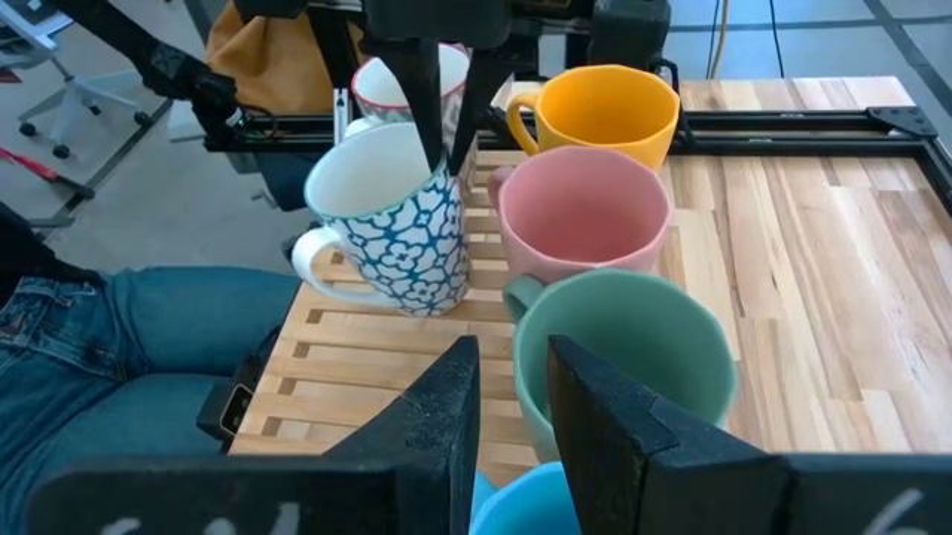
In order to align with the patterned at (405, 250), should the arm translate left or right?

Left.

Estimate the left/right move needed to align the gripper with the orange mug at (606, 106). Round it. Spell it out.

Right by eight centimetres.

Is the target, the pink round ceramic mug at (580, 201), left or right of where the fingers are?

Right.

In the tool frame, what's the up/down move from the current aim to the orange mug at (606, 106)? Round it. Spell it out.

Up by five centimetres.

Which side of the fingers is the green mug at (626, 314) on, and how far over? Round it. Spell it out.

Right by six centimetres.

